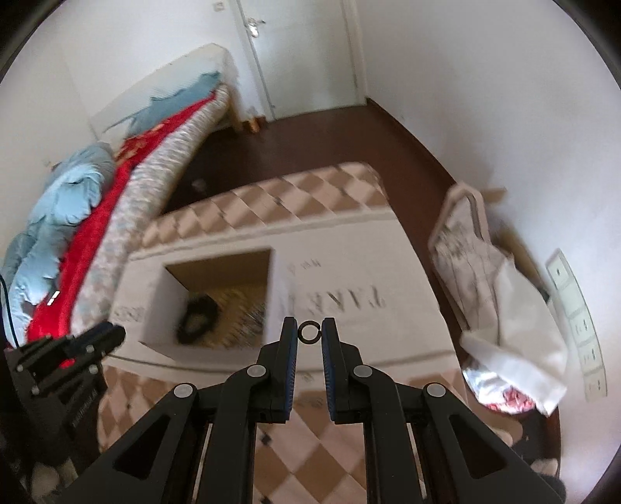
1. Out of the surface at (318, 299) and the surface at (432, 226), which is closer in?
the surface at (318, 299)
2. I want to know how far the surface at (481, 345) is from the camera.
432 mm
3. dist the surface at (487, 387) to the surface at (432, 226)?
684 mm
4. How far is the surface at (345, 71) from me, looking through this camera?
1562 mm
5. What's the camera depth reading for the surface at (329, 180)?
449 mm
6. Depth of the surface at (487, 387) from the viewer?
433 mm
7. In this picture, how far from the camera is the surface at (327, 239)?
362 mm
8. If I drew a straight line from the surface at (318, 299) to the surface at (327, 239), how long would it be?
100 mm
